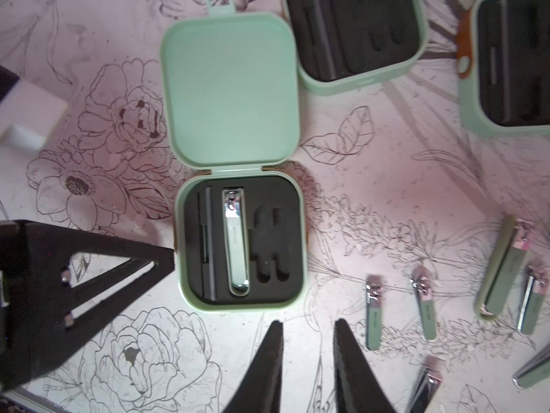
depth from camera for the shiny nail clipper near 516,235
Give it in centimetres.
Somewhere near 18.6 centimetres.
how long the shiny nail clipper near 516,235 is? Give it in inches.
3.3 inches or so.
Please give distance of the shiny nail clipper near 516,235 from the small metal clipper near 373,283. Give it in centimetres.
Approximately 11.8 centimetres.
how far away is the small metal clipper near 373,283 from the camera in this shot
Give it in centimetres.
Approximately 19.8 centimetres.
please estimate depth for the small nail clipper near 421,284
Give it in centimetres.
That's 19.3 centimetres.
